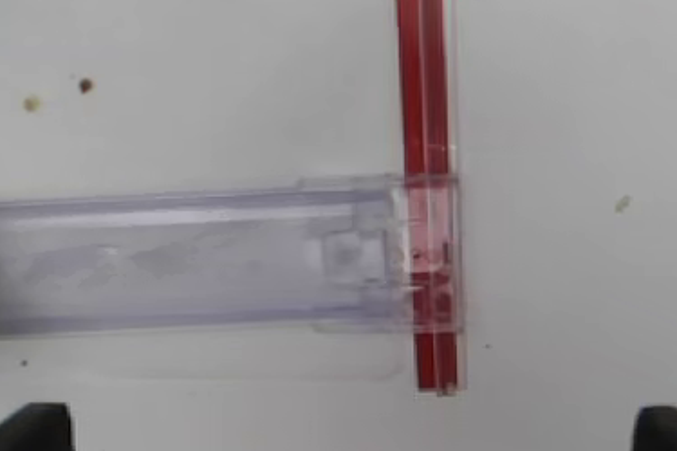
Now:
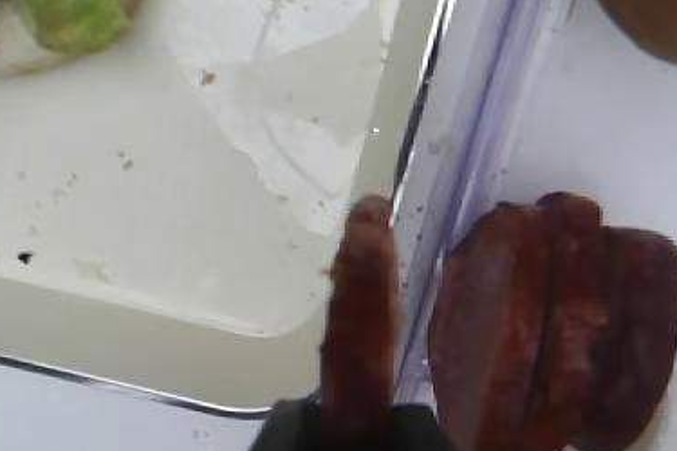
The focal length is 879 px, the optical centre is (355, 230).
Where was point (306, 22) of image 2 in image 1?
out of view
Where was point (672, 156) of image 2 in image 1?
out of view
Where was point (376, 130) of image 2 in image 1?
out of view
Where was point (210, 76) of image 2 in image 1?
out of view
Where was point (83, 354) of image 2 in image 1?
out of view
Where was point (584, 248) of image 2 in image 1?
out of view
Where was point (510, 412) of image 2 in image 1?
out of view
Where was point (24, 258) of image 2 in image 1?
out of view
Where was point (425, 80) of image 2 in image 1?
out of view
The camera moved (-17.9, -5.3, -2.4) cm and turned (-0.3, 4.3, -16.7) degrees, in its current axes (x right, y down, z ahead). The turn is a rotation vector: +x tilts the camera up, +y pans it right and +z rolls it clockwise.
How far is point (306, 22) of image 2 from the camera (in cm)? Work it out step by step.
Same point in image 1: out of view, so can't triangulate
Estimated depth ≈ 20.6 cm
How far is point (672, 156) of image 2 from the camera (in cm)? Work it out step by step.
Same point in image 1: out of view, so can't triangulate
Estimated depth ≈ 21.3 cm
